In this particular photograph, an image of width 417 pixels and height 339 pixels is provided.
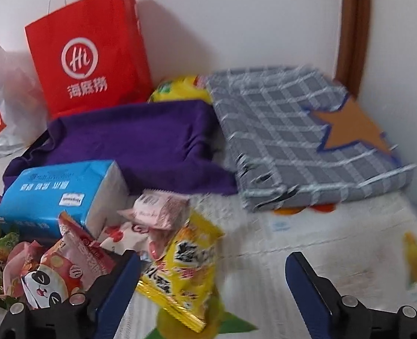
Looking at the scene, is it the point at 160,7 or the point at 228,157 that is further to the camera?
the point at 160,7

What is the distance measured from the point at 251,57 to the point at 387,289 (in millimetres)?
500

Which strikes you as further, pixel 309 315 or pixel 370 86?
pixel 370 86

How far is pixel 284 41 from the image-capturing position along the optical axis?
0.446m

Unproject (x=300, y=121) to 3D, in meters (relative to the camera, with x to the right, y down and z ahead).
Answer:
(0.143, -0.078, 0.335)

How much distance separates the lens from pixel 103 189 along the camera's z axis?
19.9 cm

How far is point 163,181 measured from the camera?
9.81 inches

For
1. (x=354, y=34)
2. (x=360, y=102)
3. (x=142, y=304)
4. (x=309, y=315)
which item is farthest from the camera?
(x=360, y=102)

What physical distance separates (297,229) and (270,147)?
0.102 m

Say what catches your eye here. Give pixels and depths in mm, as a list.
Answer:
- yellow packet (185, 275): 144 mm

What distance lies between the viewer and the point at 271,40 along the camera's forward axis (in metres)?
0.446

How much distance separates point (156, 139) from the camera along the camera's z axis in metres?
0.356

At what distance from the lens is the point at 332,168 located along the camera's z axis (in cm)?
24.8

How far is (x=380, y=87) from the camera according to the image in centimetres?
36.9

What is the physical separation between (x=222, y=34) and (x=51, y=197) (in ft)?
1.477

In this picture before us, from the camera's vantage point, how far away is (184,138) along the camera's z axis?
0.342 m

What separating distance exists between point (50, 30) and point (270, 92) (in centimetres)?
44.4

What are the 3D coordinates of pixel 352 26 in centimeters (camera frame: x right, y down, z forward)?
(32.5, -34.2, 37.2)
